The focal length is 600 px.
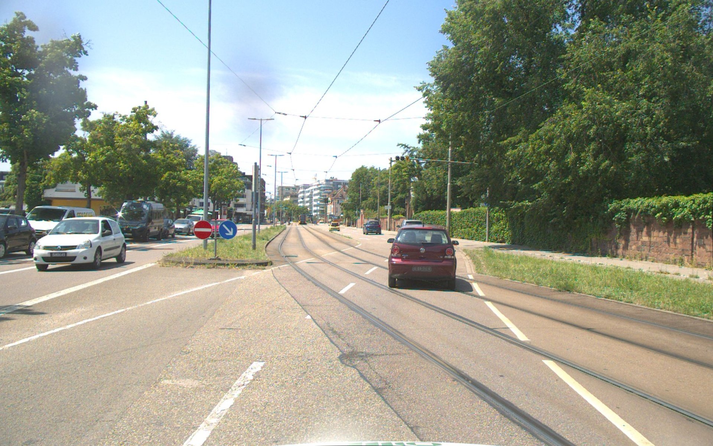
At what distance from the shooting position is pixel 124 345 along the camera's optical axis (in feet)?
23.2

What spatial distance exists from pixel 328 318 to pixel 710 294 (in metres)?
7.58

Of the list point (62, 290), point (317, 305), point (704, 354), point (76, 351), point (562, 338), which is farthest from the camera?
point (62, 290)

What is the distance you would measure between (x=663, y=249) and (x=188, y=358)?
21904mm

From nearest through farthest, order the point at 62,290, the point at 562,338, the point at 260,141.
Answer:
the point at 562,338 → the point at 62,290 → the point at 260,141

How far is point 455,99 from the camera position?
3406 cm

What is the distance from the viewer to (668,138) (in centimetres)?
2758

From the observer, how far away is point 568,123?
27.2 m

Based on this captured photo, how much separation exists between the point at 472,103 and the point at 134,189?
1078 inches

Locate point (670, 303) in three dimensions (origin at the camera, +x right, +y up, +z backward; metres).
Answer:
(5.61, -1.47, -10.92)

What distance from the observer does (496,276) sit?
56.3 ft

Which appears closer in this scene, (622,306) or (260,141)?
(622,306)

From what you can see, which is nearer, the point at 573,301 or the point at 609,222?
the point at 573,301

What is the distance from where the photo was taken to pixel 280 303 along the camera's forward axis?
1088 cm

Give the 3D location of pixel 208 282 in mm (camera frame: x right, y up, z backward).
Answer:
(-3635, -1419, -14178)

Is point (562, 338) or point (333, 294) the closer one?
point (562, 338)

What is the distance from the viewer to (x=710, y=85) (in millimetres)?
24651

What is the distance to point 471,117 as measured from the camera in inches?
1317

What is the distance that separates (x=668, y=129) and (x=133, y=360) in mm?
26556

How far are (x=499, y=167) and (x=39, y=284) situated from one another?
27038mm

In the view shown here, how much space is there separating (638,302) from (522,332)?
4358 mm

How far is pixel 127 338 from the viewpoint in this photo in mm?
7479

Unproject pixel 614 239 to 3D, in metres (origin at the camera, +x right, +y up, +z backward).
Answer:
(11.42, -0.89, -27.22)
